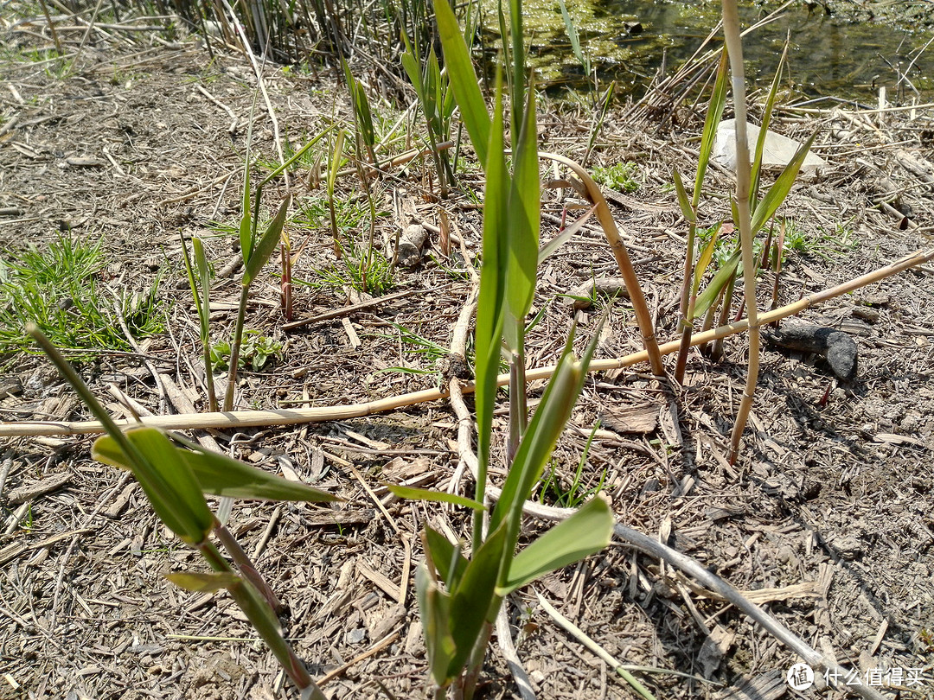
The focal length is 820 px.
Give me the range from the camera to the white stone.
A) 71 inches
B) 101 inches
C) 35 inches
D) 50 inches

D

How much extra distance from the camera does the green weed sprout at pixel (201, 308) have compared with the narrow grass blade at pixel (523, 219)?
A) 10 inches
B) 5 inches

A

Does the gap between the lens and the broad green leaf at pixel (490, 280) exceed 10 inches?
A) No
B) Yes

B

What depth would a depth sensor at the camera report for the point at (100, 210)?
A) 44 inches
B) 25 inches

A

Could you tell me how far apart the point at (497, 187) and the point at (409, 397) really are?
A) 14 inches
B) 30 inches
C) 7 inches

A

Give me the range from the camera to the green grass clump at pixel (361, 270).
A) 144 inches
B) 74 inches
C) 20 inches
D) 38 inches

D

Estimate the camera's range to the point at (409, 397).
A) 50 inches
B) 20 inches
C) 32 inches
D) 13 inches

C

